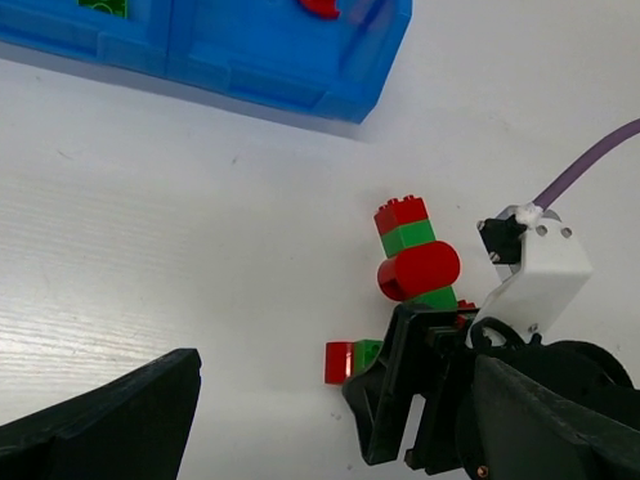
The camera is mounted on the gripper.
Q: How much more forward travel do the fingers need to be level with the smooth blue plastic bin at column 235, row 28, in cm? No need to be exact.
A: 35
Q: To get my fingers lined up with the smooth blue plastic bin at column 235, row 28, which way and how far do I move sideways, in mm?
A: 94 left
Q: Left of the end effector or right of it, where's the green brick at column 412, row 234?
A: right
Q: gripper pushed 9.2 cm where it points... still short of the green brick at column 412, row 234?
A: Yes.
